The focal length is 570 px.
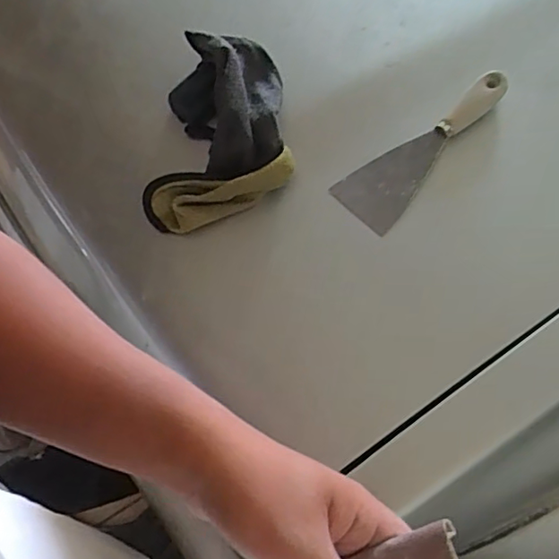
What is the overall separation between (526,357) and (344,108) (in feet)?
0.99

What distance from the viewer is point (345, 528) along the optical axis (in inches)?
11.34

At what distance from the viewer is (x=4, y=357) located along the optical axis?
0.30 meters

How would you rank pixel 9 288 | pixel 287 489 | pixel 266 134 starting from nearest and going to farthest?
pixel 287 489, pixel 9 288, pixel 266 134

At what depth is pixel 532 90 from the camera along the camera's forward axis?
554mm

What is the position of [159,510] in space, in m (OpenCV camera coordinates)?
(-0.162, 0.312, 0.770)

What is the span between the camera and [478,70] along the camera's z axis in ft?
1.84

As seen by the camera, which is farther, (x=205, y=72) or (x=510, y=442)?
(x=205, y=72)

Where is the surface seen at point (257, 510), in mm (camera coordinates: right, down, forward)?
(-11, 111, 275)

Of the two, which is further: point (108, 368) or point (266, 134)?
point (266, 134)

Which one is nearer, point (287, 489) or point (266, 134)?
point (287, 489)

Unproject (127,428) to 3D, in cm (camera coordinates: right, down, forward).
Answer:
(-8.0, 7.8, 29.9)

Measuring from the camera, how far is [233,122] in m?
0.54

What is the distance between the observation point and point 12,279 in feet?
1.02

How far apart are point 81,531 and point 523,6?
70.7 centimetres

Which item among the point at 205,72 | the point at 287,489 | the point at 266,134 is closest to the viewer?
the point at 287,489

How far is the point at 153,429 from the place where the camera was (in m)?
0.30

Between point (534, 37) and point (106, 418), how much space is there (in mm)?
546

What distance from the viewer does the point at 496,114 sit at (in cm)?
54.8

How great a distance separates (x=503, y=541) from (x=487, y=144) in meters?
0.43

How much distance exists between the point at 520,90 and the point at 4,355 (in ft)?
1.67

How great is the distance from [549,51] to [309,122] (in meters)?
0.25

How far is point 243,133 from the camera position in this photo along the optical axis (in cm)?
53.5
